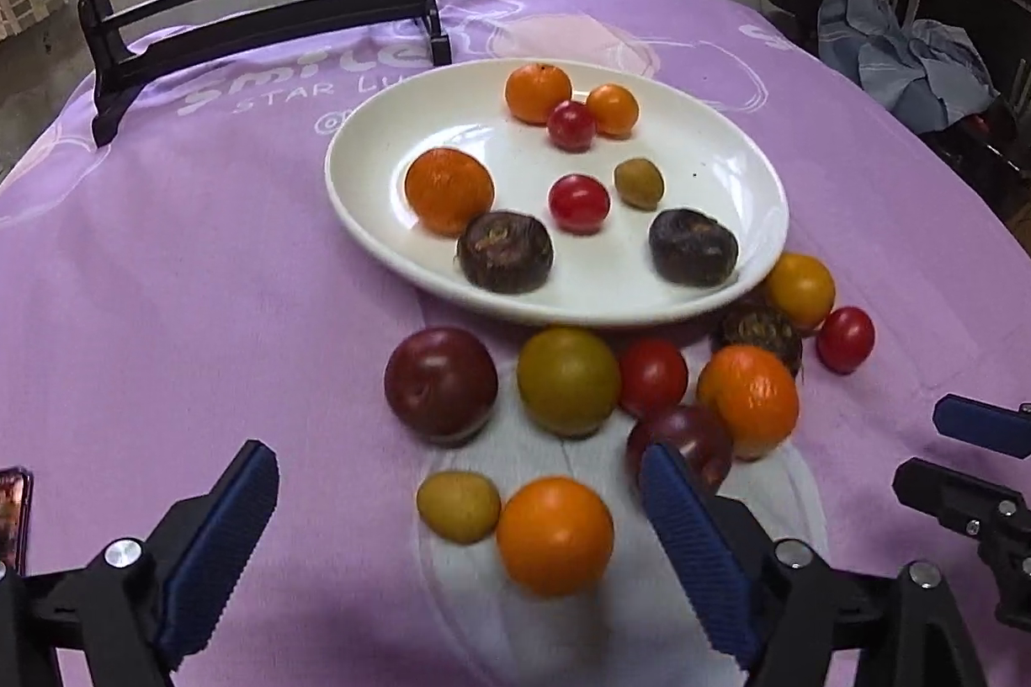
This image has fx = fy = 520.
Input: What's the distance between the larger orange fruit seen at x=750, y=402 and the greenish-yellow fruit seen at x=569, y=381?
Output: 0.066 m
Input: Give me the width of the greenish-yellow fruit seen at x=569, y=381, please.
Output: 0.037 m
Input: What's the minimum gripper opening that fits around the dark red plum?
Output: 0.042 m
Input: Which one is less deep in the scene, the purple tablecloth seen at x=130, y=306 or the small olive-yellow fruit seen at x=459, y=505?
Output: the small olive-yellow fruit
